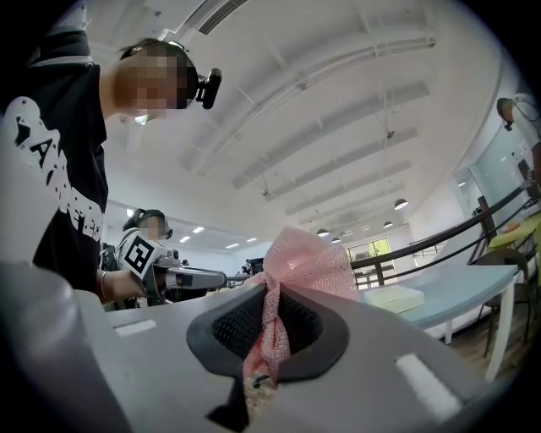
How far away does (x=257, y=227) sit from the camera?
187.78 inches

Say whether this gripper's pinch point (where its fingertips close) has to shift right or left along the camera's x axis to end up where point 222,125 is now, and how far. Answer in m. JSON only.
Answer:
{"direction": "left", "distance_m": 0.829}

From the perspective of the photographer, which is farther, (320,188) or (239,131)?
(320,188)

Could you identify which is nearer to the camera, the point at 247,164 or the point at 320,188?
the point at 247,164

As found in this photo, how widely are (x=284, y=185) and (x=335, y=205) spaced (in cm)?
287.6

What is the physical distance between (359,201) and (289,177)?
363.4 cm

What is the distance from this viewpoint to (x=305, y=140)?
2.630 m

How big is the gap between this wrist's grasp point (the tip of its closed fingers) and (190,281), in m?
0.178

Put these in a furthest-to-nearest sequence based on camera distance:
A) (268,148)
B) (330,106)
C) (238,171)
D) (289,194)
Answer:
(289,194), (238,171), (268,148), (330,106)

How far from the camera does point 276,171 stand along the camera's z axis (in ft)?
12.105

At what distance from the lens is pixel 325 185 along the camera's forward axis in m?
4.515

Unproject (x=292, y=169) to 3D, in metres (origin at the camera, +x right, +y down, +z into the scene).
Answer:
(0.737, -1.528, 3.714)

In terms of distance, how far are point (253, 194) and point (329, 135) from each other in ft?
9.610

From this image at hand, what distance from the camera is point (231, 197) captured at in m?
3.894

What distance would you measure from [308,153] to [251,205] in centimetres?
256.3

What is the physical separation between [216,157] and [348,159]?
11.987 feet

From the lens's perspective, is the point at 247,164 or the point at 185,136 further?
the point at 247,164

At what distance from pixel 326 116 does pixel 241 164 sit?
2.327 metres

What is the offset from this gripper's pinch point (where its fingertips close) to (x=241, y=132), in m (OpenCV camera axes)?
(-0.481, -1.667, 1.968)

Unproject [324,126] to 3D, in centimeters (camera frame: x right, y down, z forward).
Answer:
(125.7, -208.4, 235.5)

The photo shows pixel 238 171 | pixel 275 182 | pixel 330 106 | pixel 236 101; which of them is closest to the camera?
pixel 236 101

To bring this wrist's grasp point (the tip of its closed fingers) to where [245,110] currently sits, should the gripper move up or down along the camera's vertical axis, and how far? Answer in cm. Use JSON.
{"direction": "up", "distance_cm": 194.6}

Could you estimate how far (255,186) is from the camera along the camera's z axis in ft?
13.394

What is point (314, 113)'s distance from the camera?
6.894 feet

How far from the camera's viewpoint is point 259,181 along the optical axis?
12.969 ft

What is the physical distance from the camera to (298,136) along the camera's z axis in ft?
8.614

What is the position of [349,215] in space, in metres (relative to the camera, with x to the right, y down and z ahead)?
(4.149, -0.229, 5.866)
